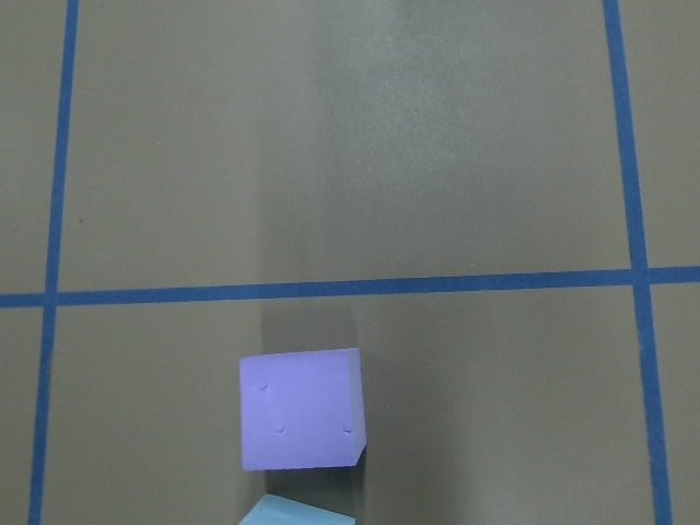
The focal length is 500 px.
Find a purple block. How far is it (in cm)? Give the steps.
Location: (302, 409)
Endpoints: (297, 352), (305, 468)
Size in pixels = √((305 - 297)² + (468 - 352)²) = 116 px
True size ≈ 6.1 cm
Depth = focal length × true size / size in pixels = 500 × 6.1 / 116 = 26.3 cm
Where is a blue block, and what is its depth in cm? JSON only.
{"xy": [273, 509], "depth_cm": 30.8}
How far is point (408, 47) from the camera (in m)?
0.364
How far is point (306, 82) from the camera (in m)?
0.369
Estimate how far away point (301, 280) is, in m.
0.348
